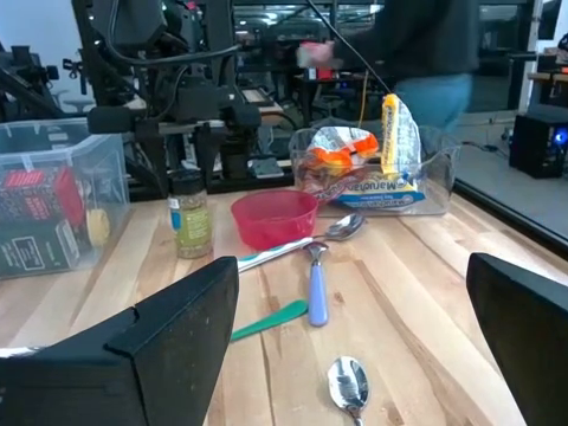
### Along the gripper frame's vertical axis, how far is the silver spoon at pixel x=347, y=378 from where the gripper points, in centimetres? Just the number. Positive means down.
15.9

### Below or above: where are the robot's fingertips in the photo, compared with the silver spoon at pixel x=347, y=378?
above

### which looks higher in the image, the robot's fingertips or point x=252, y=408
the robot's fingertips

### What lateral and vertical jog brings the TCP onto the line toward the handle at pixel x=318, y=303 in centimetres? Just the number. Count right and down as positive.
-1.9, 16.2

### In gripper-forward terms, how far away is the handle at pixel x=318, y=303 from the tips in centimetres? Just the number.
22.8

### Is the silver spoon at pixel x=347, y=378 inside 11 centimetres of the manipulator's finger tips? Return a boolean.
false

